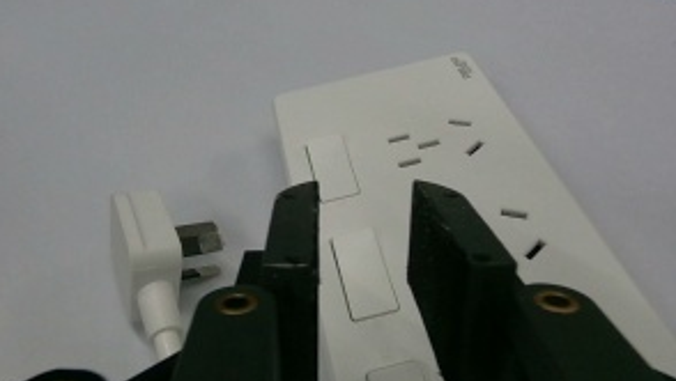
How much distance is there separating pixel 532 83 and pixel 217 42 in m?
0.170

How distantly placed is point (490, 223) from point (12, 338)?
16.9cm

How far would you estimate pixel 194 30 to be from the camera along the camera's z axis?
0.964 ft

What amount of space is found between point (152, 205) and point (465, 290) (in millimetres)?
121

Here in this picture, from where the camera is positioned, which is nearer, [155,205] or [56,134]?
[155,205]

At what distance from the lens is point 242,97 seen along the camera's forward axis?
24.6 cm

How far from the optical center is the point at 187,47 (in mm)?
282

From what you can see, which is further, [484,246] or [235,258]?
[235,258]

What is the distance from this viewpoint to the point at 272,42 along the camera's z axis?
276mm

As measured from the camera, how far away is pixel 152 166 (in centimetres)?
22.2

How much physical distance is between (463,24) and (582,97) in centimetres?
7.8

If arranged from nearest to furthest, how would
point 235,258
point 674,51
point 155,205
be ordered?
point 155,205, point 235,258, point 674,51

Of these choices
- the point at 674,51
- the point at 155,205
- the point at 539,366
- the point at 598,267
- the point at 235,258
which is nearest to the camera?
the point at 539,366

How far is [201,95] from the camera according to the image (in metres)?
0.252

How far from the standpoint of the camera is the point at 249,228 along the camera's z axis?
0.634 ft

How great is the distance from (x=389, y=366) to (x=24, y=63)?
0.948ft

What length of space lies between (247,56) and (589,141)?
6.80 inches

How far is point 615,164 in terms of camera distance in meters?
0.194

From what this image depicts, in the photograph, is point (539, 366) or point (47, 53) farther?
point (47, 53)

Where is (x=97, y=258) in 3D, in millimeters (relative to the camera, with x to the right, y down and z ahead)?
(-94, 27, 191)

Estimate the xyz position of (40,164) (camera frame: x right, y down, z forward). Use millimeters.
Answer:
(-142, -13, 231)

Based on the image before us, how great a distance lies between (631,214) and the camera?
0.587 ft

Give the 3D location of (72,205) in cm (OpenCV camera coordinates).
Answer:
(-11.5, 0.6, 21.2)
